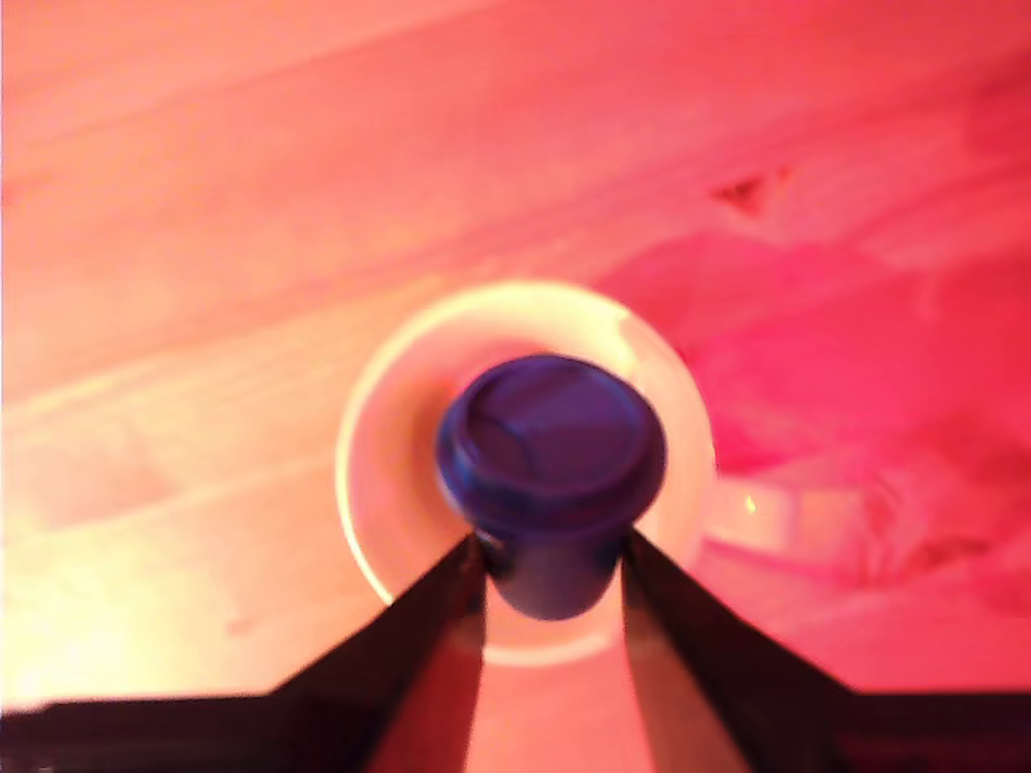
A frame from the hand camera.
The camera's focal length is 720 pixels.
A grasp on the round lid requires a jaw opening of about 3.0 cm.
